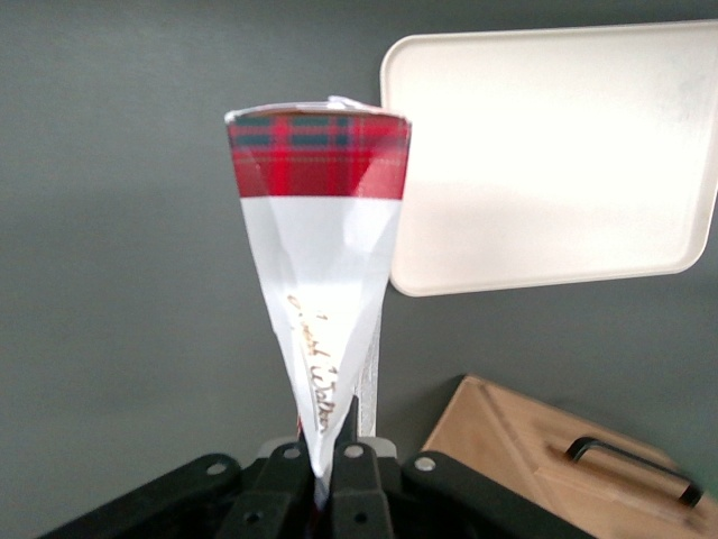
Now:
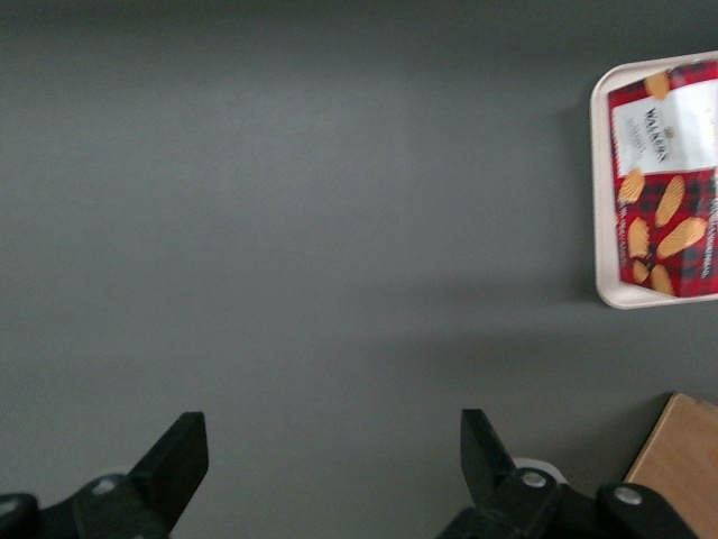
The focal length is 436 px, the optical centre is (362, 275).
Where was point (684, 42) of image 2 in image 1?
[479, 16]
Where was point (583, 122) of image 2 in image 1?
[375, 97]
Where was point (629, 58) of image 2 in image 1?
[423, 28]
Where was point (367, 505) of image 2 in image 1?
hidden
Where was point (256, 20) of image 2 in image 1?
out of view
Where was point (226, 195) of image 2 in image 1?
out of view
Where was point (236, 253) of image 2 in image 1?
out of view
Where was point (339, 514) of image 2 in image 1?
hidden
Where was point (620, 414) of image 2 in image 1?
[416, 397]
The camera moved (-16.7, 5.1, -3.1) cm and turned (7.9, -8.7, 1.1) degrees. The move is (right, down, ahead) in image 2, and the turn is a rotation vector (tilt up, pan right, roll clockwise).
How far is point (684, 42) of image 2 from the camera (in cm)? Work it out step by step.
Match in image 1: (479, 16)
Lens distortion: small
Without the rotation = (479, 16) rotated by (-7.9, 8.7, -1.1) degrees = (538, 78)
Disparity in x = 538 − 684 = -146 px
Pixels from centre = 538 − 362 = 176 px
Depth = (focal length × move right − pixels from centre × move ahead) ÷ disparity = (436 × (-16.7) − 176 × (-3.1)) ÷ (-146) = (-7281.2 − (-545.6)) ÷ (-146) = -6735.6 ÷ (-146) = 46.1 cm
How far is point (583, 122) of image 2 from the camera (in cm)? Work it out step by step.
Match in image 1: (375, 97)
Lens distortion: small
Without the rotation = (375, 97) rotated by (-7.9, 8.7, -1.1) degrees = (437, 161)
Disparity in x = 437 − 583 = -146 px
Pixels from centre = 437 − 362 = 75 px
Depth = (focal length × move right − pixels from centre × move ahead) ÷ disparity = (436 × (-16.7) − 75 × (-3.1)) ÷ (-146) = (-7281.2 − (-232.5)) ÷ (-146) = -7048.7 ÷ (-146) = 48.3 cm
